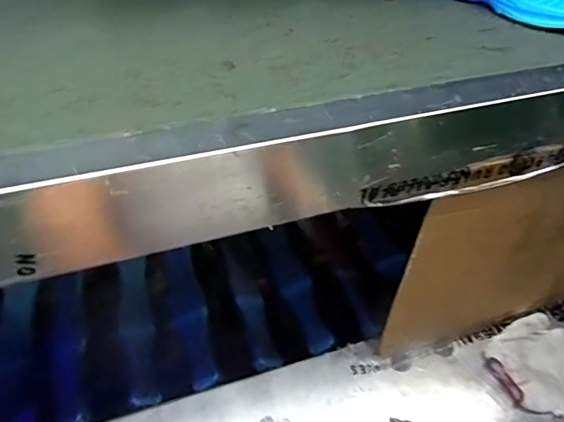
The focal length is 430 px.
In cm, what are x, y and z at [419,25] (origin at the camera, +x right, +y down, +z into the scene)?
(15.6, -21.3, 49.6)

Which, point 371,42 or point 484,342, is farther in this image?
point 484,342

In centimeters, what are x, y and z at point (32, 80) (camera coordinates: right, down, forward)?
(-22.8, -12.0, 38.0)

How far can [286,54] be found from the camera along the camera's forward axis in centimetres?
43.8

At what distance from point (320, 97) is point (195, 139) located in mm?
119

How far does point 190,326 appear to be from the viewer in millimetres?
699

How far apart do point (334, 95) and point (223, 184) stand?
0.329 meters

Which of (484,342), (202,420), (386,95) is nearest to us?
(386,95)

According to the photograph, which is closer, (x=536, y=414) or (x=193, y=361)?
(x=536, y=414)

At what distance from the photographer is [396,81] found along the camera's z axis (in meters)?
0.414

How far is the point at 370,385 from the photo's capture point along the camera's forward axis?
60.2 cm

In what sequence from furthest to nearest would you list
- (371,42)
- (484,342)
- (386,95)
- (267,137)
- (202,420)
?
(484,342)
(202,420)
(371,42)
(386,95)
(267,137)

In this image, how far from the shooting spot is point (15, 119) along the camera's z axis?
334 millimetres

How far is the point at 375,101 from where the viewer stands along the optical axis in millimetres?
369

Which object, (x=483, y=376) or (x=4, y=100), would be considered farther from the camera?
(x=483, y=376)

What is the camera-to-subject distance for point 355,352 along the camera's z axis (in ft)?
2.073

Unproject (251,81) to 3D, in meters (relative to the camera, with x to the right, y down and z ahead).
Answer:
(-0.029, -0.120, 0.394)

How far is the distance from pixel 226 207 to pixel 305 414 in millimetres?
310

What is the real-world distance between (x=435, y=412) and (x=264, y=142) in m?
0.459

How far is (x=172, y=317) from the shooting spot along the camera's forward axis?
71.2 centimetres

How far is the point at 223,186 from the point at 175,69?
0.283m

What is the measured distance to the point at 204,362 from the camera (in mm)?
661

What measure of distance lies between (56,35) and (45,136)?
193mm
